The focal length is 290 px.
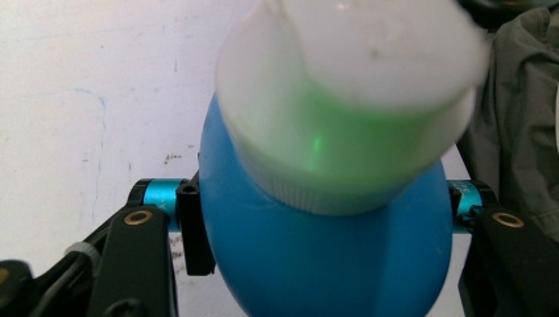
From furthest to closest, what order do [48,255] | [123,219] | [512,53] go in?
[512,53] > [48,255] > [123,219]

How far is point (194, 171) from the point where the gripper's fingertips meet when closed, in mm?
143

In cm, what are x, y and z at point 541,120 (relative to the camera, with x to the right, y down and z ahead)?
(23.1, -3.3, 25.1)

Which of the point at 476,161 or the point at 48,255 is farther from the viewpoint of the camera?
the point at 476,161

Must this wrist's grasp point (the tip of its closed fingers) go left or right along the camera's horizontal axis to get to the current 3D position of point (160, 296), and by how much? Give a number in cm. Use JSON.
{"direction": "left", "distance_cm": 3.1}

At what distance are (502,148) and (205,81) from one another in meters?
0.289

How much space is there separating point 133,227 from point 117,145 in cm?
20.0

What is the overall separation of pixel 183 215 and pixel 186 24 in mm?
272

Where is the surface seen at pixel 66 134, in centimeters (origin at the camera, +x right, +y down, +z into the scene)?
(-18.4, -2.1, 24.5)

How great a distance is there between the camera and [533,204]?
245 millimetres

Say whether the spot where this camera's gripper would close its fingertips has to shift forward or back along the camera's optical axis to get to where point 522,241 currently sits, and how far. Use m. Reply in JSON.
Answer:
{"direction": "back", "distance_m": 0.047}

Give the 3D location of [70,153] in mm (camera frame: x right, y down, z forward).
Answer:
(-175, -4, 238)

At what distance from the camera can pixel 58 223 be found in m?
0.215

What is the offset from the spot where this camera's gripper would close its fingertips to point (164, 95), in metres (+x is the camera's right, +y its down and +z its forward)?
(-0.116, -0.065, 0.148)

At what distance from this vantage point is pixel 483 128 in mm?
275

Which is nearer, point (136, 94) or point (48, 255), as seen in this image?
point (48, 255)

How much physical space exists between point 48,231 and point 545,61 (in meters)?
0.448

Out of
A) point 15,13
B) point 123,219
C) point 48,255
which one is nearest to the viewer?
point 123,219

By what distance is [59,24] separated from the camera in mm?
297

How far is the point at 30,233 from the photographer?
21.2 cm

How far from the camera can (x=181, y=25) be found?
0.297m

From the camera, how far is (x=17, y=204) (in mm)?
221

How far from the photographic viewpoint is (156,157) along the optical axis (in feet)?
0.778

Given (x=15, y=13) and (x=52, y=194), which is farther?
(x=15, y=13)

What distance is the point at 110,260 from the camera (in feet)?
0.193

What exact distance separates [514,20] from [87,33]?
0.447m

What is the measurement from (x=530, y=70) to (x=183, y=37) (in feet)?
1.093
